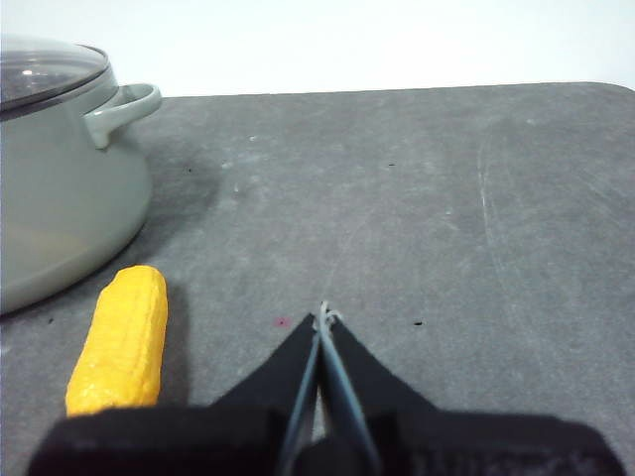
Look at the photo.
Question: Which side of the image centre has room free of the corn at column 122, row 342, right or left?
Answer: Right

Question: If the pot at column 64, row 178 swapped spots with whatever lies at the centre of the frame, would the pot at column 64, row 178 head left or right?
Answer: Right

